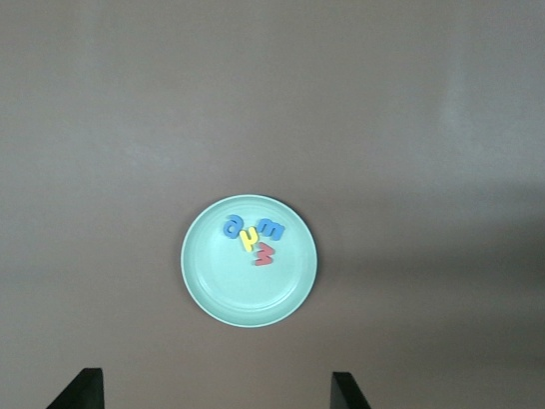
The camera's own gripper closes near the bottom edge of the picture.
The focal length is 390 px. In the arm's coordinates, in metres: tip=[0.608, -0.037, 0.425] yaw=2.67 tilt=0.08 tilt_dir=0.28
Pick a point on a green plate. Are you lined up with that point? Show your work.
Green plate: at (243, 292)
Where the gripper would land: (252, 246)
Offset right in the image ≈ -0.016 m
Offset up in the image ≈ -0.072 m
Image right, in the arm's axes = (cos(yaw), sin(yaw)) = (cos(2.67), sin(2.67)) = (-0.891, 0.454)
Image up, in the arm's axes = (-sin(yaw), cos(yaw)) = (-0.454, -0.891)
Move = offset right · image right + offset up · image up = -0.016 · (-0.891, 0.454) + (-0.072) · (-0.454, -0.891) = (0.047, 0.057) m
New position = tip + move = (0.608, -0.037) + (0.047, 0.057) = (0.655, 0.020) m
Distance to move = √(0.047² + 0.057²) = 0.074 m
Lined up (within 0.02 m)? 0.074 ≥ 0.02, so no
